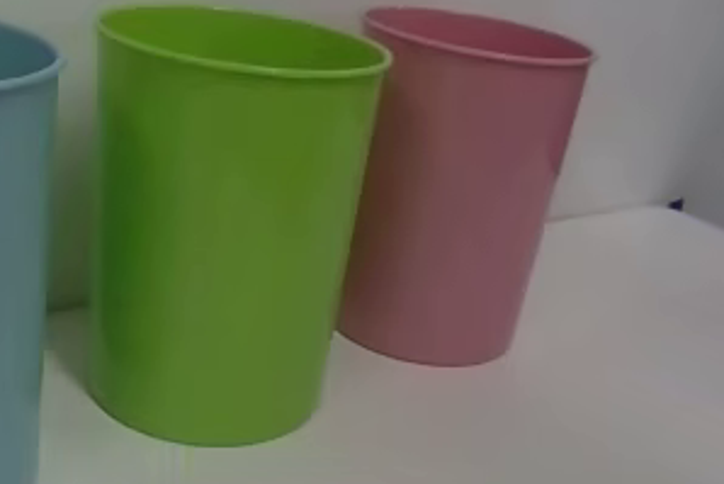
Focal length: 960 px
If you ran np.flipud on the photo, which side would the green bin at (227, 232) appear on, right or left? Left.
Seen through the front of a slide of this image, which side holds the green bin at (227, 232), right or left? Left.
